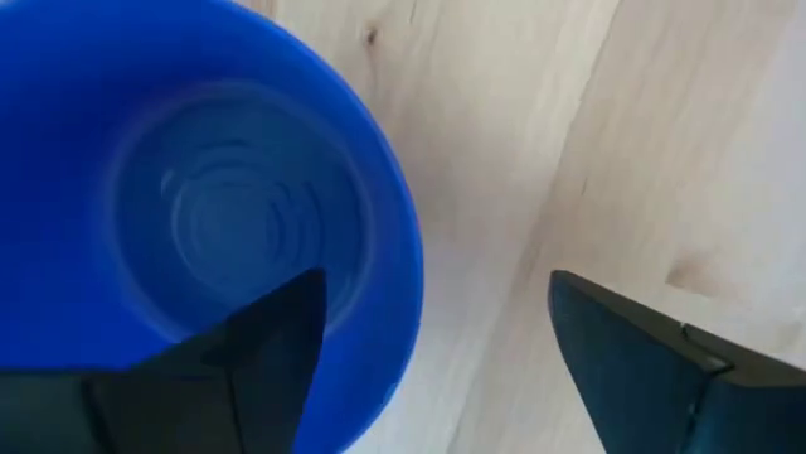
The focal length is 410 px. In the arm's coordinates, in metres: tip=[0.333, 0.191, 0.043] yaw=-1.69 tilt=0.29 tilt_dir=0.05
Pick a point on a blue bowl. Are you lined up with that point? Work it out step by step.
Blue bowl: at (203, 178)
Going straight down, the gripper lands at: (436, 259)
Gap right in the image ~ -0.088 m
Gap up in the image ~ 0.032 m
Image right, in the arm's axes = (cos(yaw), sin(yaw)) = (cos(-1.69), sin(-1.69)) = (-0.119, -0.993)
Image up, in the arm's axes = (-sin(yaw), cos(yaw)) = (0.993, -0.119)
Move = gap right * image right + gap up * image up = -0.088 * (-0.119, -0.993) + 0.032 * (0.993, -0.119) = (0.042, 0.084) m
Target = tip + move = (0.333, 0.191) + (0.042, 0.084) = (0.375, 0.275) m
Length of the move = sqrt(0.042**2 + 0.084**2) = 0.094 m
Lined up (within 0.02 m)? 0.094 >= 0.02, so no
